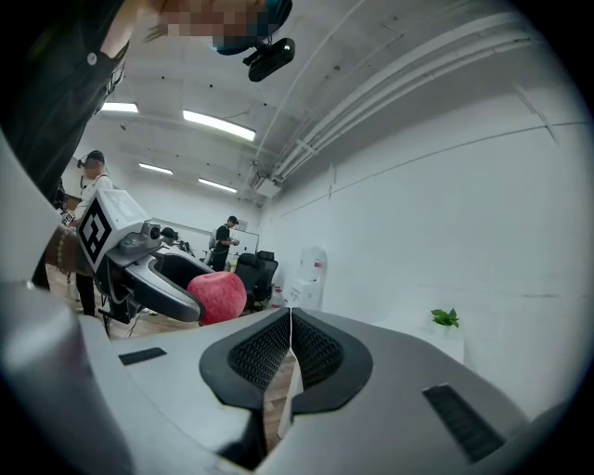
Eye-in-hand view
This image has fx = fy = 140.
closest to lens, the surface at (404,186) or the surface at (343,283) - The surface at (404,186)
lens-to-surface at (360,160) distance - 1.59 m
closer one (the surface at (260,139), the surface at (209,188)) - The surface at (260,139)
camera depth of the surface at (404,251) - 0.97 m
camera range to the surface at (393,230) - 1.09 m
